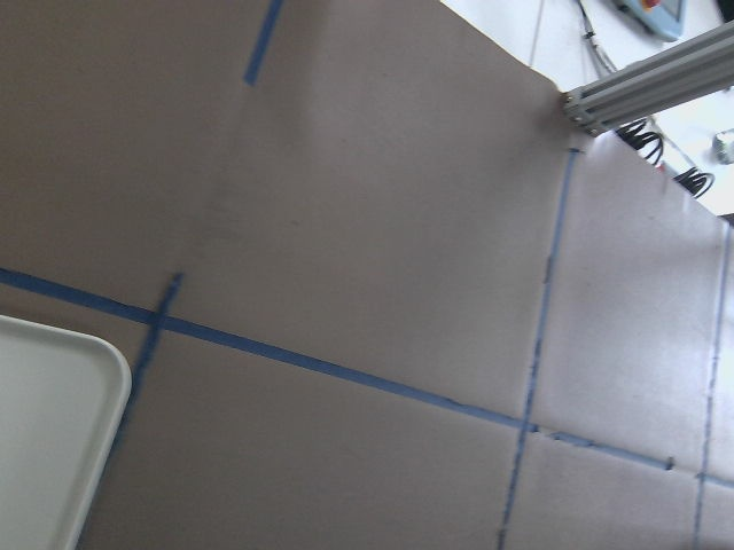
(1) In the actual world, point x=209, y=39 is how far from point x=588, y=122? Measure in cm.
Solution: I'd say 46.6 centimeters.
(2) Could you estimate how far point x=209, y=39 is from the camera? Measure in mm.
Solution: The depth is 428 millimeters.
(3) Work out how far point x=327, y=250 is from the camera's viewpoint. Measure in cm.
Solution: Around 48.6 centimeters.
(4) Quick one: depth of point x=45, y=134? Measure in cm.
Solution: Close to 35.5 centimeters.
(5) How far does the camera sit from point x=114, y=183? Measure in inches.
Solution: 14.9 inches.
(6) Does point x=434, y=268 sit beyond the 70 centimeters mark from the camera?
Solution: No
